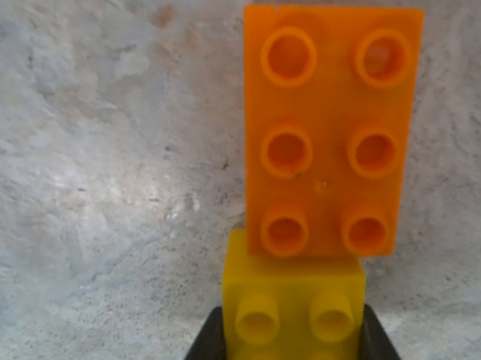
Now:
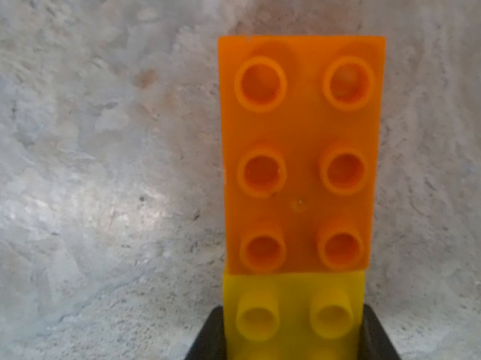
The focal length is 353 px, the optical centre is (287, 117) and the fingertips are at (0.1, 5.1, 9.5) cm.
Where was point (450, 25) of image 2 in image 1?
out of view
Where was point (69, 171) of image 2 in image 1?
[91, 122]
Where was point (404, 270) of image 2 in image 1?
[448, 216]
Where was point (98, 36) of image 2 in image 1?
out of view
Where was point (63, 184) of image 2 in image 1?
[86, 136]
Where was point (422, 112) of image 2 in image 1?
[466, 37]
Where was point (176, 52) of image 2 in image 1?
out of view
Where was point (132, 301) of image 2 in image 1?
[164, 257]
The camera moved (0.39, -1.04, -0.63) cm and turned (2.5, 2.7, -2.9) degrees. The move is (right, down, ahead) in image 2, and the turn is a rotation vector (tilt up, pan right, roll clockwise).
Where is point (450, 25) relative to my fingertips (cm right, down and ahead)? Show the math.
Match in image 1: out of view, so can't triangulate
Depth ~ 8.7 cm
Right of the camera ~ 4.0 cm
Down from the camera ~ -2.1 cm
From the fingertips = (right, down, depth) - fingertips = (4.0, -2.1, 8.7) - (0.1, 5.1, 9.5) = (3.9, -7.2, -0.8) cm
Between the fingers? no
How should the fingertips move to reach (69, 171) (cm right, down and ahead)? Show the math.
Match in image 1: (91, 122)
Lens distortion: small
Corrected for the turn = (91, 122) rotated by (-2.5, -2.7, 2.9) degrees = (68, 127)
Disparity in y = 127 - 171 = -44 px
Pixels from centre = 127 - 117 = 10 px
Depth = (focal length * move down - pixels from centre * move ahead) / disparity = (353 * (-1.04) - 10 * (-0.63)) / (-44) = (-367.12 - (-6.3)) / (-44) = -360.82 / (-44) = 8.2 cm
Right of the camera = (x - centre x) * depth / focal length = (69 - 287) * 8.2 / 353 = -5.1 cm
Down from the camera = (y - centre y) * depth / focal length = (171 - 117) * 8.2 / 353 = 1.3 cm
From the fingertips = (right, down, depth) - fingertips = (-5.1, 1.3, 8.2) - (0.1, 5.1, 9.5) = (-5.2, -3.8, -1.3) cm
Between the fingers? no
